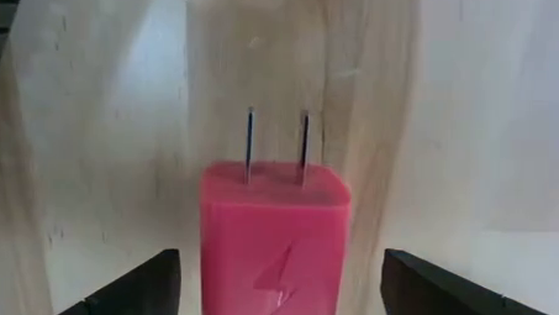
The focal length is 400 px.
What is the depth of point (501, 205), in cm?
12.2
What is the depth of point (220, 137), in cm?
11.2
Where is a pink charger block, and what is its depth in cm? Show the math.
Pixel: (273, 220)
Endpoints: (201, 258), (343, 258)
Apparent size = 343 - 201 = 142 px
Actual size: about 3.1 cm
Depth = focal length * actual size / apparent size = 400 * 3.1 / 142 = 8.7 cm
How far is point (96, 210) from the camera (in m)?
0.12
